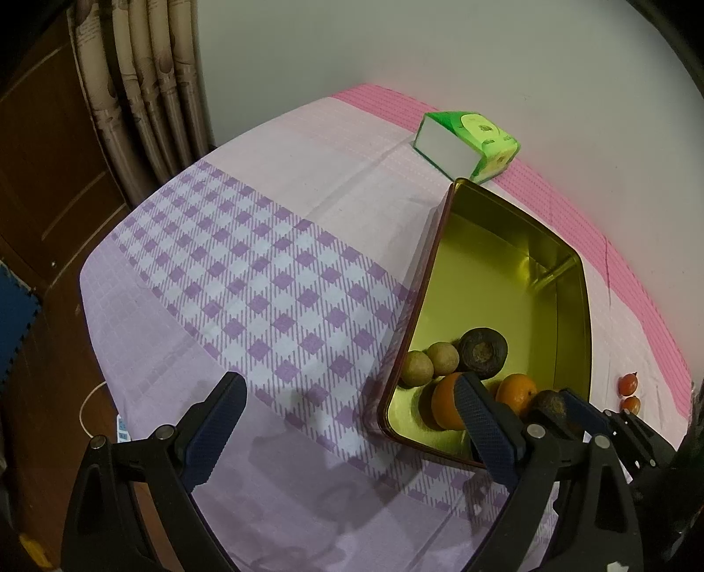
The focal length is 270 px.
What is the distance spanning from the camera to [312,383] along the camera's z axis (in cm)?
17.6

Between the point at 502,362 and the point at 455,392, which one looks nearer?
the point at 455,392

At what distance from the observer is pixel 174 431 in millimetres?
64

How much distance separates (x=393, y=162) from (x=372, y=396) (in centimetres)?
26.4

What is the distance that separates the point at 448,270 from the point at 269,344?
165 millimetres

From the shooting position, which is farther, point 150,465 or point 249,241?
point 249,241

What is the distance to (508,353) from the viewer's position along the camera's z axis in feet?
0.69

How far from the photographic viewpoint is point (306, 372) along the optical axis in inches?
7.04

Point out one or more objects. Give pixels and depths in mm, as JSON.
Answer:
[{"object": "tin", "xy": [422, 281], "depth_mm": 173}]

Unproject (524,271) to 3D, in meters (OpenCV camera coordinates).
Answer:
(0.192, -0.031, 0.255)

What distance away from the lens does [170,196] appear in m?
0.23

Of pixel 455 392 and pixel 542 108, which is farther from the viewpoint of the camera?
pixel 542 108

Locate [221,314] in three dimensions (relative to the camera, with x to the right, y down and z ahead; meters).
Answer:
(-0.097, 0.011, 0.187)

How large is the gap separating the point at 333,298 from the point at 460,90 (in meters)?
0.46

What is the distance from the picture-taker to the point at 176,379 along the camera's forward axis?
0.16m

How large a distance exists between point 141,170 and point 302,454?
1.05 metres

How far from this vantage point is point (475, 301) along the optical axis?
0.23 meters

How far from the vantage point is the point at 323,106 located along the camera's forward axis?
1.135ft
